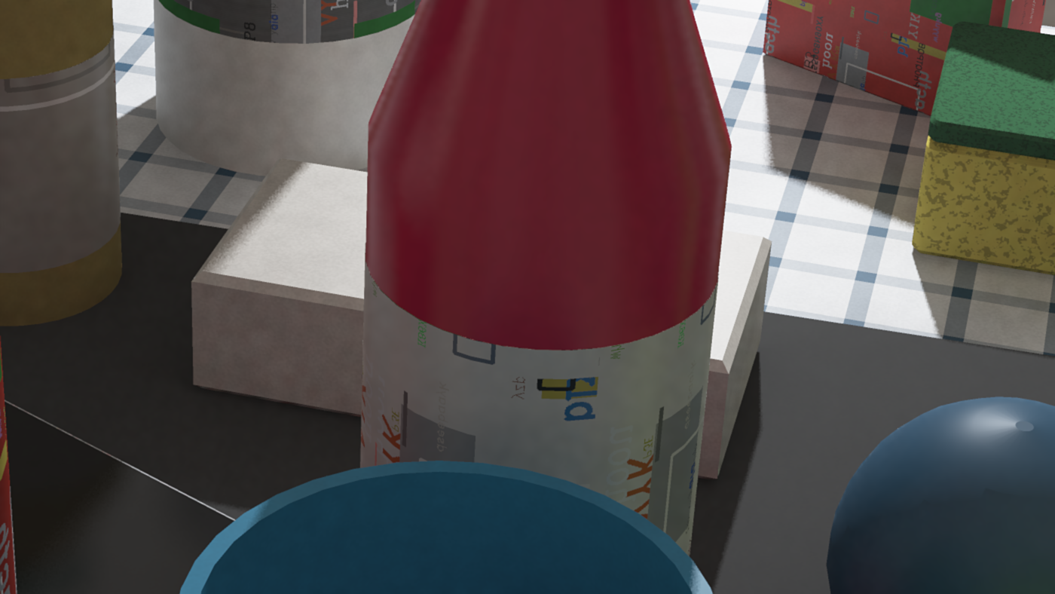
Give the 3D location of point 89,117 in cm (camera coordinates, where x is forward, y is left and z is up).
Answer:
(60.3, 10.3, 4.2)

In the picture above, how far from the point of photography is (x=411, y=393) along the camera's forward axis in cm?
42.1

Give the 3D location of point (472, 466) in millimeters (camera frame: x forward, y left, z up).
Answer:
(398, 9, -26)

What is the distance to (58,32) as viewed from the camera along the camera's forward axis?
585 millimetres

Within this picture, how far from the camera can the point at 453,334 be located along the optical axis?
0.410 m

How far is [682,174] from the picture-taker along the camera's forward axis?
0.402 meters

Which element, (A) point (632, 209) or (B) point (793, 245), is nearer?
(A) point (632, 209)

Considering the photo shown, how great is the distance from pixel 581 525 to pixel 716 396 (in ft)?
0.571

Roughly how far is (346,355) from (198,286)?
3.7cm

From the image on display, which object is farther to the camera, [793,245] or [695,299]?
[793,245]

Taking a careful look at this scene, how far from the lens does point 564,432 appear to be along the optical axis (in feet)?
1.362

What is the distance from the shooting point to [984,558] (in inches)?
18.43

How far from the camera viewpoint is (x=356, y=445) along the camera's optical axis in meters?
0.583

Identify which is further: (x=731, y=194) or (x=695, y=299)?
(x=731, y=194)

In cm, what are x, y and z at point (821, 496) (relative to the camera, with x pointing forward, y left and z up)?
(57.5, -6.6, -4.5)

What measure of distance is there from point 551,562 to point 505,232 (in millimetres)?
52

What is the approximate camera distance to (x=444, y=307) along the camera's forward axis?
40.8 cm

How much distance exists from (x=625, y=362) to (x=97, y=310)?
9.74 inches

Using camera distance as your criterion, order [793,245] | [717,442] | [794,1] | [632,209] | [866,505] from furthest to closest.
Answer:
[794,1] > [793,245] > [717,442] > [866,505] > [632,209]

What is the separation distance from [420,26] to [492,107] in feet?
0.069

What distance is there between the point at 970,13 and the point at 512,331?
34.9 cm

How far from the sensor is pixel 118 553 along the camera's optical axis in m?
0.530

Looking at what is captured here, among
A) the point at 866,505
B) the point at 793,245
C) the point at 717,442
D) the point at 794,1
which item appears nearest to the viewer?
the point at 866,505
